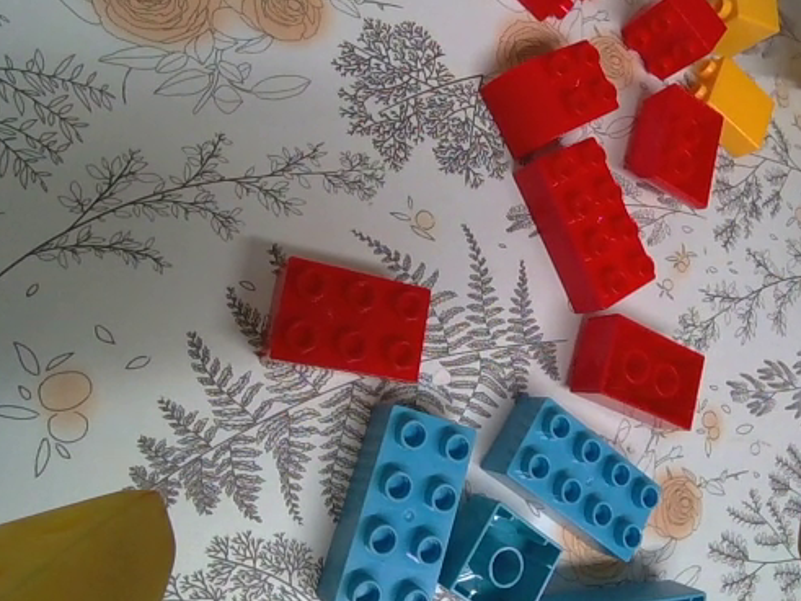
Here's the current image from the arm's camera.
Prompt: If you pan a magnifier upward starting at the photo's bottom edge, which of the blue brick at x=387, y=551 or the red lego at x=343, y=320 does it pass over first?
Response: the blue brick

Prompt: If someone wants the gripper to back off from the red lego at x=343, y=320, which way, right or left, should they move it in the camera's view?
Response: right

